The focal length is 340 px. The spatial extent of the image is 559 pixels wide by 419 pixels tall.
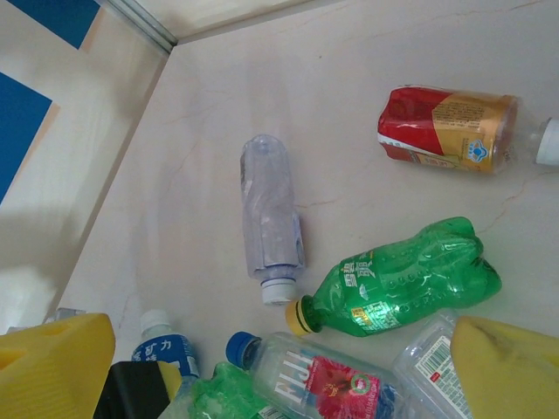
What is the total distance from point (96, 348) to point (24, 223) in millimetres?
646

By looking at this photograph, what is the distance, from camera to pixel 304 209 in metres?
0.370

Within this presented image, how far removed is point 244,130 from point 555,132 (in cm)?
34.6

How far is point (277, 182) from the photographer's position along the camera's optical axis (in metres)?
0.356

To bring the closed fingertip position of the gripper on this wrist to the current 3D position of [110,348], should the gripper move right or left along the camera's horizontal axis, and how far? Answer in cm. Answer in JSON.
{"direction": "left", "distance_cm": 4.8}

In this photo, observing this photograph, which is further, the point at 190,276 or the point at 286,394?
the point at 190,276

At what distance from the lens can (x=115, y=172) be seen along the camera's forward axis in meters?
0.692

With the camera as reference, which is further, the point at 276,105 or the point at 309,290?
the point at 276,105

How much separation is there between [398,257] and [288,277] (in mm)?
110

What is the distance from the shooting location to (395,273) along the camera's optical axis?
9.25 inches

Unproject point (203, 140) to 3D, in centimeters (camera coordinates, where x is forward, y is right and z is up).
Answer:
(52.1, -11.3, 10.4)

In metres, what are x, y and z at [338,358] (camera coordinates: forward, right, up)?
(0.251, 0.045, -0.109)

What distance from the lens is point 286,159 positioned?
39.0cm

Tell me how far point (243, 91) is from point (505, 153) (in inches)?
14.44

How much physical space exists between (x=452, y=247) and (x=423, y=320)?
73 millimetres

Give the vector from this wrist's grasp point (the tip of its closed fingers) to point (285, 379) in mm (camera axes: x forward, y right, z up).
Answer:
(165, 4, -95)

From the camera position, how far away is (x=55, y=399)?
0.236 ft

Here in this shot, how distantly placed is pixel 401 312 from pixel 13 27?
0.701 meters

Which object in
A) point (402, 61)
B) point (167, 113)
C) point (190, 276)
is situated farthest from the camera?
point (167, 113)

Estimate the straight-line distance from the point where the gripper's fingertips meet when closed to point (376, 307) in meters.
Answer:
0.163

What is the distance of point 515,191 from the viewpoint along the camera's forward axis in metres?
0.263

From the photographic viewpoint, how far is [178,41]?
0.733 m

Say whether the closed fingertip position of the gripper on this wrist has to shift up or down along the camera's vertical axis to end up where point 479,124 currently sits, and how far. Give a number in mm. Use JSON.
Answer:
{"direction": "up", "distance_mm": 94}

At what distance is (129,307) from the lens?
48.3 centimetres

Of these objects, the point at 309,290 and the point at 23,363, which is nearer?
the point at 23,363

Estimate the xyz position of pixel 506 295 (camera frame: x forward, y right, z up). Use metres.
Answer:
(0.244, 0.164, -0.062)

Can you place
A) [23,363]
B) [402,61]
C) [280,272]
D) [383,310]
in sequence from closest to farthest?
[23,363]
[383,310]
[280,272]
[402,61]
